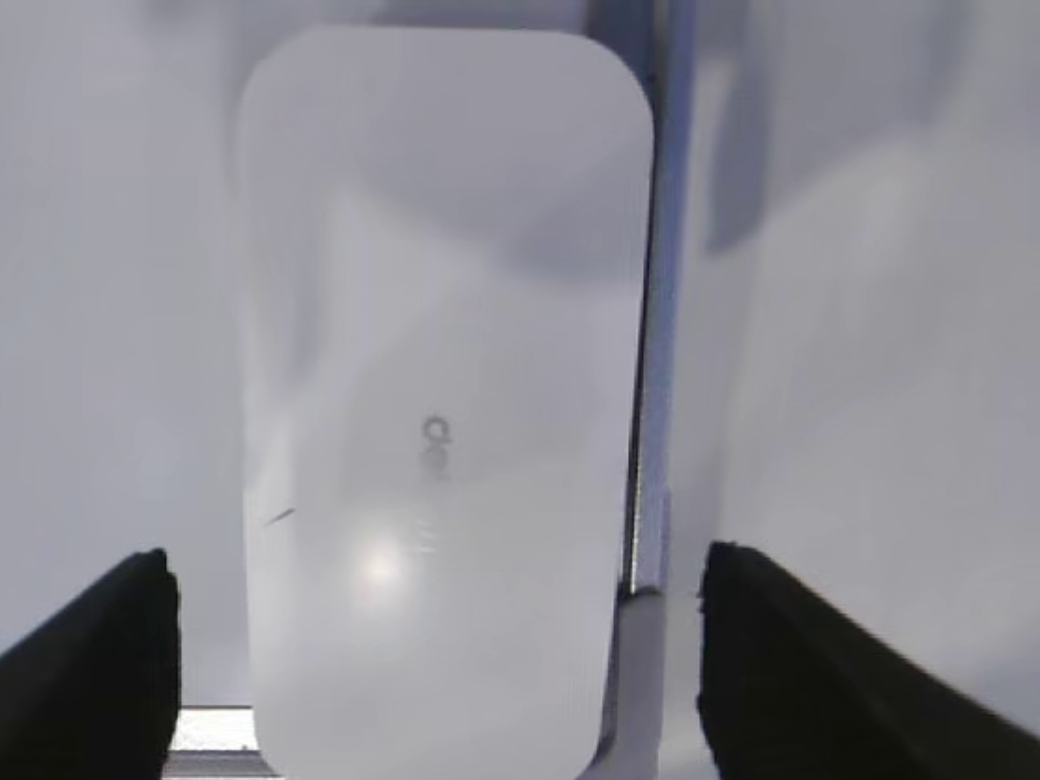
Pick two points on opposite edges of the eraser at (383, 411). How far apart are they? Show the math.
True span ≈ 5.8 cm
Edges: (246, 408), (630, 418)
Apparent span = √((630 - 246)² + (418 - 408)²) = 384 px
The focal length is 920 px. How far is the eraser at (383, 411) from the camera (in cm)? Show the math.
Distance = focal length × true span / apparent span = 920 × 5.8 / 384 = 13.9 cm
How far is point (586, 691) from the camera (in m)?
0.16
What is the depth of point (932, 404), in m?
0.18
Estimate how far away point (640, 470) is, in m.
0.17
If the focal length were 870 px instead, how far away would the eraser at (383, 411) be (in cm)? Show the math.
Distance = focal length × true span / apparent span = 870 × 5.8 / 384 = 13.1 cm
